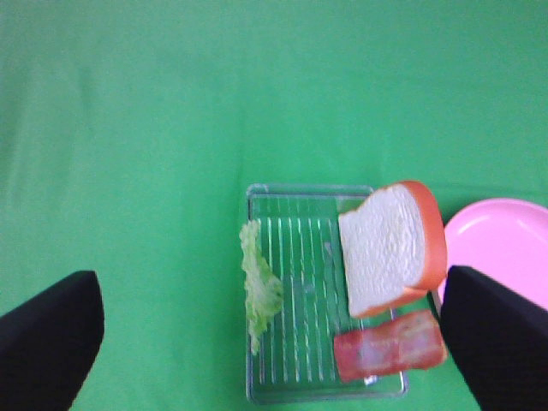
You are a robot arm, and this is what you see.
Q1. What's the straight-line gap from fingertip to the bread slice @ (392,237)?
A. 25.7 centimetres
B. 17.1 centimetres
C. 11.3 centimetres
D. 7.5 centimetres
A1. A.

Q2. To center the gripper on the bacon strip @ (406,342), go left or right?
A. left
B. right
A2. B.

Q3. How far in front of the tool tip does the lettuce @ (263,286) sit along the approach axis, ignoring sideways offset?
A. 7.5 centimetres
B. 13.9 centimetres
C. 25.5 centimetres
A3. C.

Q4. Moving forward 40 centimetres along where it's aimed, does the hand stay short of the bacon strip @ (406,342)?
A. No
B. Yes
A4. A.

